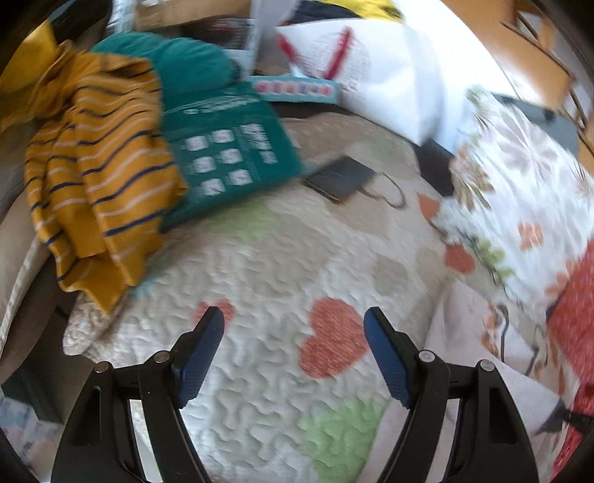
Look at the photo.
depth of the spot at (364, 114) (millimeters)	480
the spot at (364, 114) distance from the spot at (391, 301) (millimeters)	458
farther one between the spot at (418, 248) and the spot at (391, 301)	spot at (418, 248)
